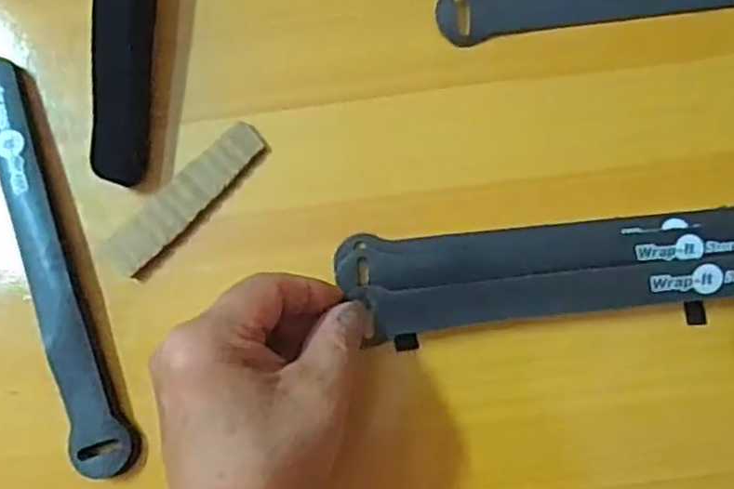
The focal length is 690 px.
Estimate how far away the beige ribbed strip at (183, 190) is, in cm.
31.7
